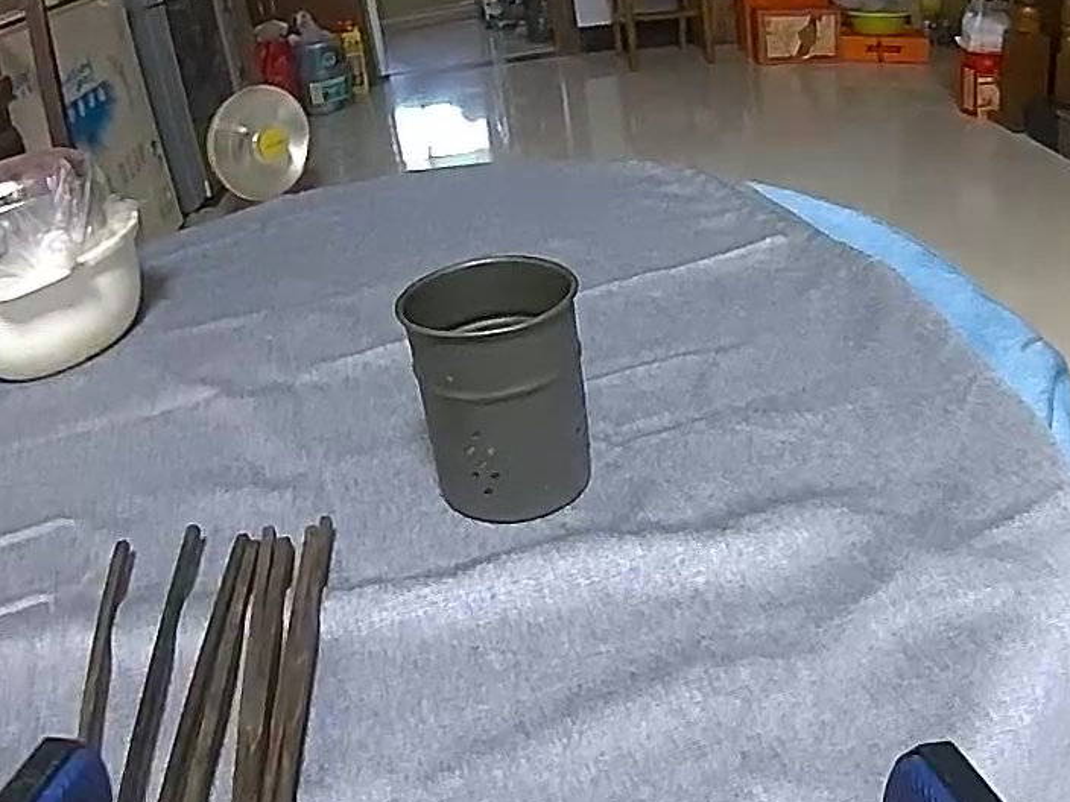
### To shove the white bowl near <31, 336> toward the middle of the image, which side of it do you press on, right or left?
left

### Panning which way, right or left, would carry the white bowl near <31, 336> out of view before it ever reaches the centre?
right

